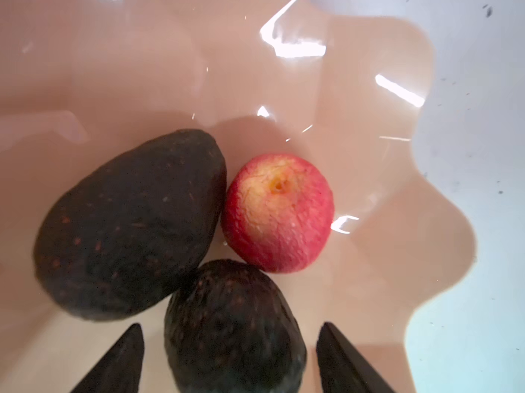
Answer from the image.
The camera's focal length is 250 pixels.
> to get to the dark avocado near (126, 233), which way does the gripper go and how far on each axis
Go 1.3 in left, 1.6 in up and 0.4 in forward.
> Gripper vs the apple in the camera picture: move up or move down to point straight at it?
Looks like up.
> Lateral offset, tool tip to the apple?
Close to 0.9 in right.
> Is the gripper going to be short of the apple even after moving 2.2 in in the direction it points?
No
